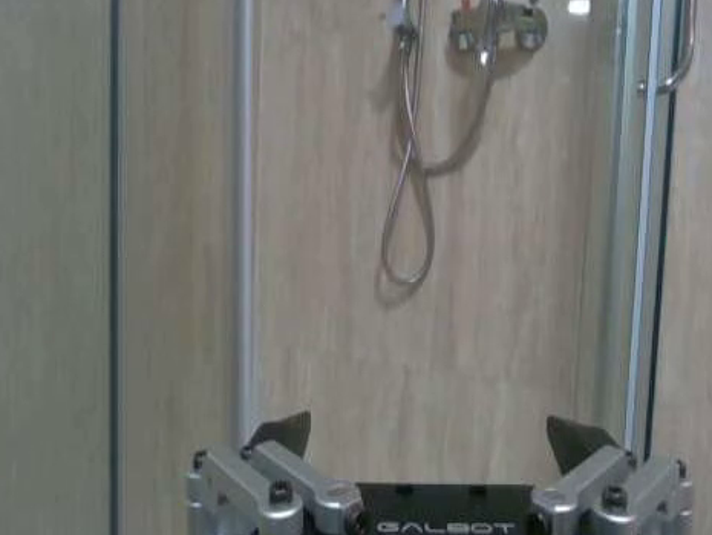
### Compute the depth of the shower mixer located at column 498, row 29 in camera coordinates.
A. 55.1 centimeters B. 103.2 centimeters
B

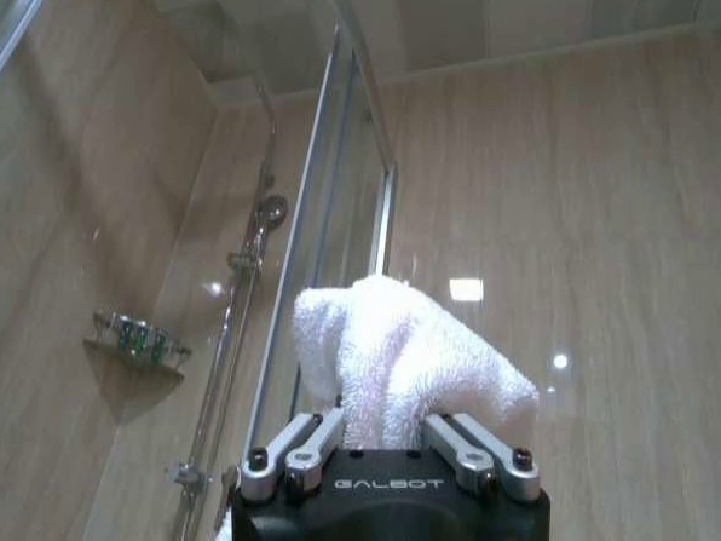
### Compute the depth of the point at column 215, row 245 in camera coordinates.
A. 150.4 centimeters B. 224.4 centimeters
A

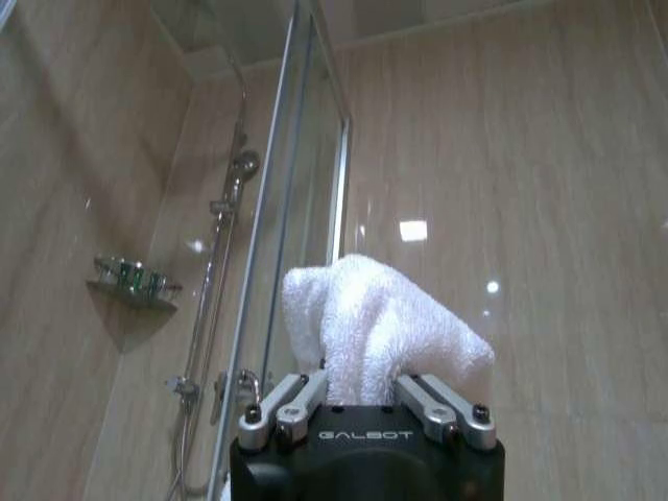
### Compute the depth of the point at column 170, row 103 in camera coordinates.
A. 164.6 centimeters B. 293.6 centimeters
A

